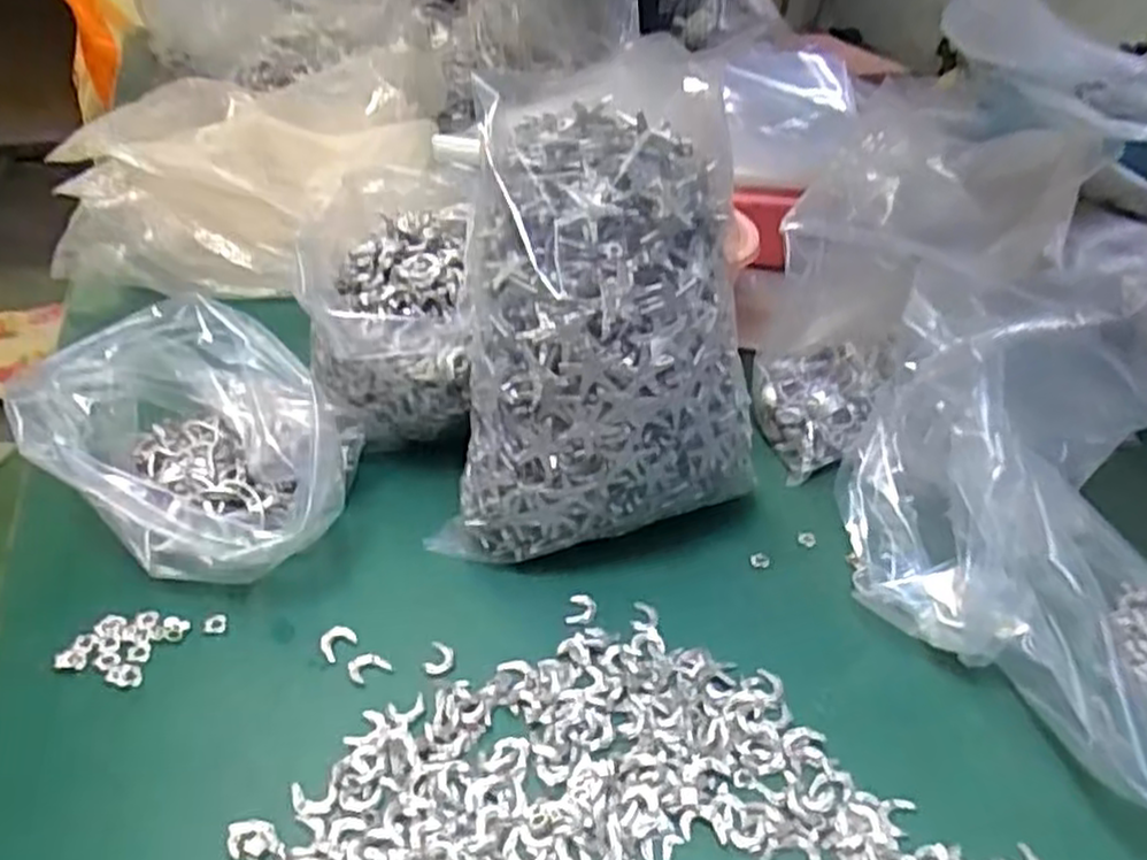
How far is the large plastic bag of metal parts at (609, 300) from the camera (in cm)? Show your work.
Endpoints: (559, 72), (593, 542)
Actual size ≈ 24.4 cm
Apparent size = √((593 − 559)² + (542 − 72)²) = 471 px
Focal length ≈ 850 px
Distance = focal length × actual size ÷ apparent size = 850 × 24.4 ÷ 471 = 44.0 cm
